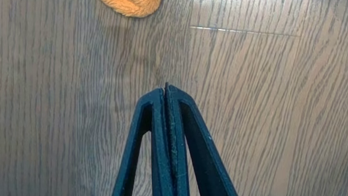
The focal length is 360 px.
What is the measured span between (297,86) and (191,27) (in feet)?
0.480

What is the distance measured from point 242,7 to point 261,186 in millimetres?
232

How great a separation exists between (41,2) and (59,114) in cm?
13.4

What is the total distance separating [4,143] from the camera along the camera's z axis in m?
0.437

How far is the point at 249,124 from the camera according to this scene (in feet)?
1.483

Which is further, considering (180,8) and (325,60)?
(325,60)

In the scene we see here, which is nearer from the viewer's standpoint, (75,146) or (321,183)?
(75,146)

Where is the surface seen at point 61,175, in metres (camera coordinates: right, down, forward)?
(-0.152, 0.103, 0.456)

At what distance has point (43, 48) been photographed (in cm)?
40.4

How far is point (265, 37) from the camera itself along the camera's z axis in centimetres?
41.9

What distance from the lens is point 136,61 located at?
1.367 ft

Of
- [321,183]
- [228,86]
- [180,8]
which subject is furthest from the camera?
[321,183]

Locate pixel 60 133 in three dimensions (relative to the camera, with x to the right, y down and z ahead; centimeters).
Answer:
(-14.6, 4.4, 43.7)

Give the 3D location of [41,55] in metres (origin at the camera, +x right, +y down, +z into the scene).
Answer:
(-0.159, -0.050, 0.407)

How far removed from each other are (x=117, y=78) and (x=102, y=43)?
0.147ft

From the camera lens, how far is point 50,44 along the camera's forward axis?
403 mm

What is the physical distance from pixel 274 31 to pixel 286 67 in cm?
4.6

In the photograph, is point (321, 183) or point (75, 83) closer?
point (75, 83)

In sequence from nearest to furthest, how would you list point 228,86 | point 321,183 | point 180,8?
1. point 180,8
2. point 228,86
3. point 321,183

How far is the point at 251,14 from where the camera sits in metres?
0.411

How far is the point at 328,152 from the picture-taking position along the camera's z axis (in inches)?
18.63

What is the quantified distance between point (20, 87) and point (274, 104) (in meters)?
0.309

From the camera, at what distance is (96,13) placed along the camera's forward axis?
0.396 meters
